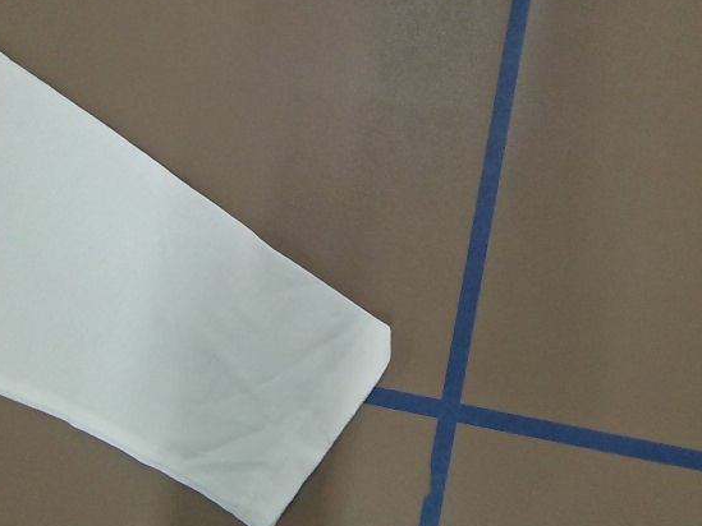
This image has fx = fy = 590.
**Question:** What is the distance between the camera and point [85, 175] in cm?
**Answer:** ~33.2cm

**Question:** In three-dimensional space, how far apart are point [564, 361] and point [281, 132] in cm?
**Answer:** ~19.7cm

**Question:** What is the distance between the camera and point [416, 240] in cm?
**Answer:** ~32.3cm

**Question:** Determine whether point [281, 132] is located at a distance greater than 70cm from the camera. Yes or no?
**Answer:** no

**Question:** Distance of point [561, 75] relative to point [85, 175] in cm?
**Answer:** ~27.2cm

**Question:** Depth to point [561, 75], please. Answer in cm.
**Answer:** ~32.8cm

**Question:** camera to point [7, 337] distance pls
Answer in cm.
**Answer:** ~32.5cm

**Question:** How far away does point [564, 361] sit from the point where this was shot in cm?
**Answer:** ~31.4cm

